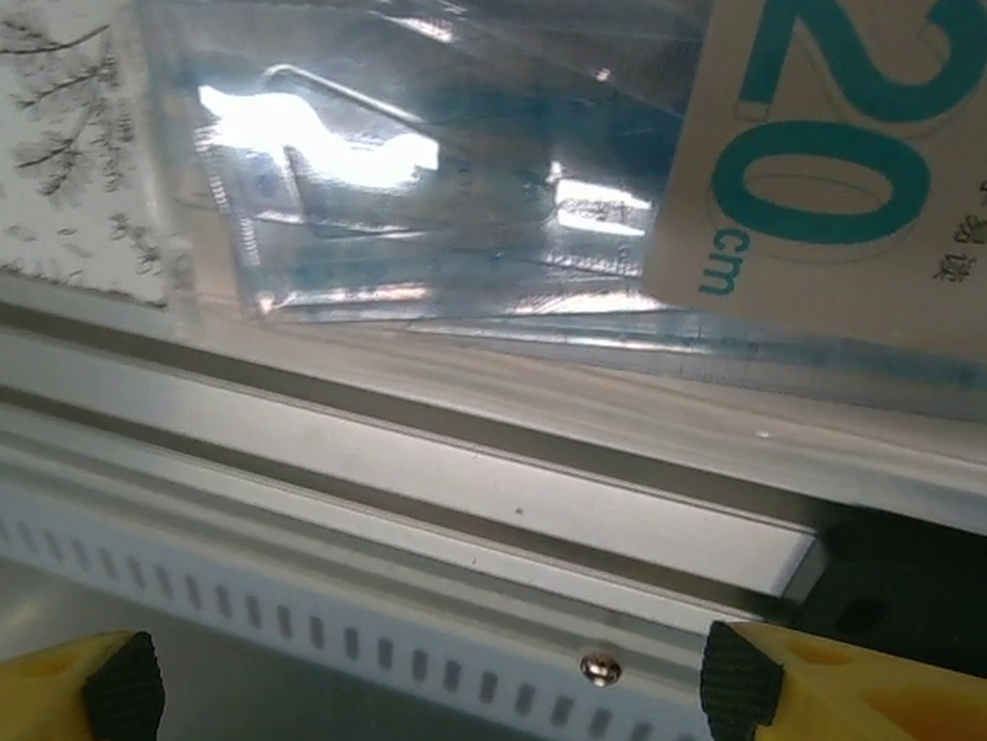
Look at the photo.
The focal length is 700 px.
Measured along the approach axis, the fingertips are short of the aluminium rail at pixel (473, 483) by 0.066 m.
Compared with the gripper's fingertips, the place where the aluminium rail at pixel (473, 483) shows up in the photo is higher.
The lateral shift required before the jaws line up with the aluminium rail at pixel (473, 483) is 0.011 m to the right.
